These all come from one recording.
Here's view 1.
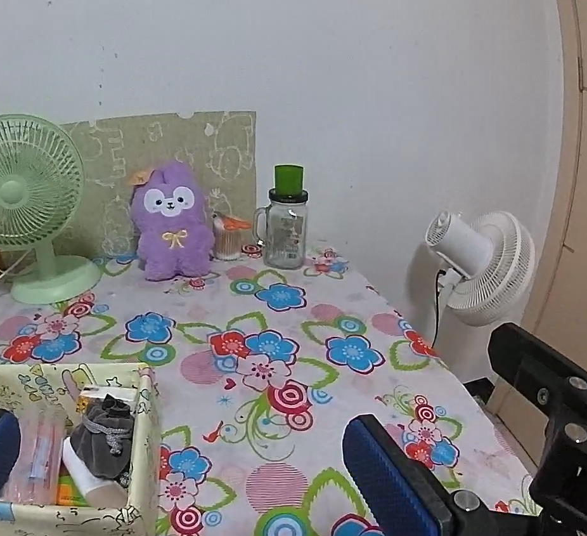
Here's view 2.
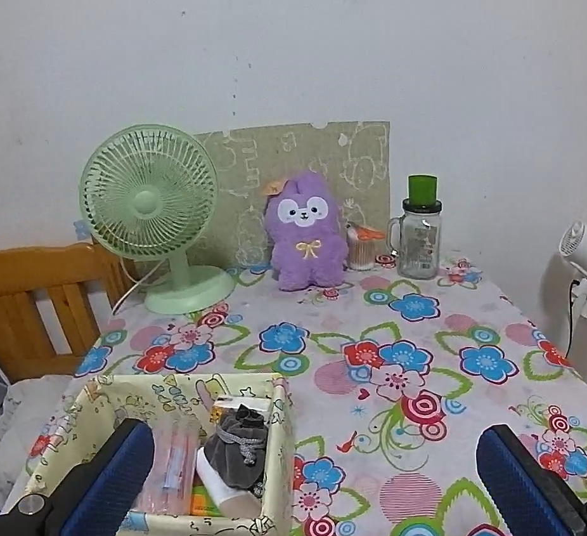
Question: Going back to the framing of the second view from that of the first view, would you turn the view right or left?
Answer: left

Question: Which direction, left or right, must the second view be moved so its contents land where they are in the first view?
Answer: left

